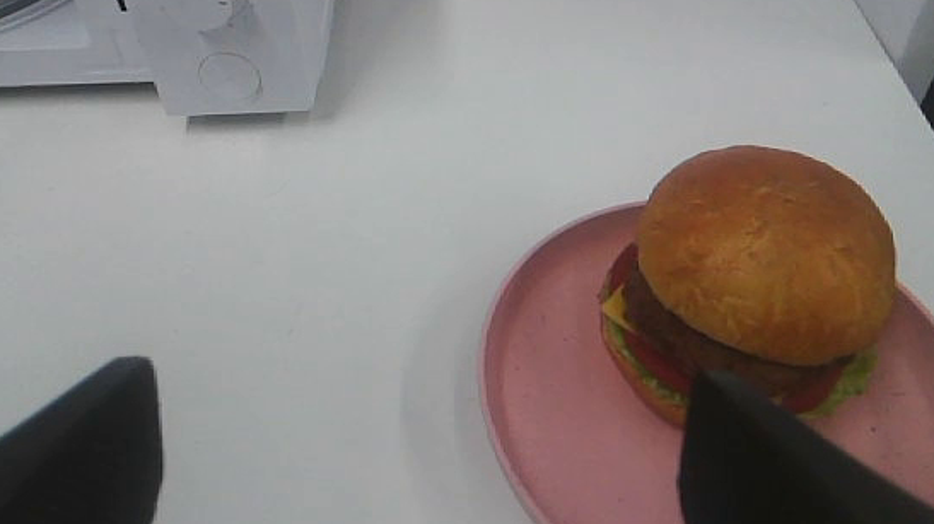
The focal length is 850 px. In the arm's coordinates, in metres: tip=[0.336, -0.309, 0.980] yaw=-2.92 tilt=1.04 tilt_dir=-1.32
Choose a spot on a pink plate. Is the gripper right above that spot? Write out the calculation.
Pink plate: pixel (564, 429)
Where the gripper would land: below the picture
Error right in the picture ~ 0.053 m
Error up in the picture ~ 0.102 m
Picture right, in the arm's axes = (cos(yaw), sin(yaw)) = (cos(-2.92), sin(-2.92)) = (-0.976, -0.220)
Picture up, in the arm's axes = (-sin(yaw), cos(yaw)) = (0.220, -0.976)
Move = error right * picture right + error up * picture up = 0.053 * (-0.976, -0.220) + 0.102 * (0.220, -0.976) = (-0.029, -0.111) m
Goal = tip + move = (0.336, -0.309) + (-0.029, -0.111) = (0.307, -0.420) m
Distance to move = sqrt((-0.029)**2 + (-0.111)**2) = 0.115 m
Lined up (within 0.02 m)? 0.115 >= 0.02, so no
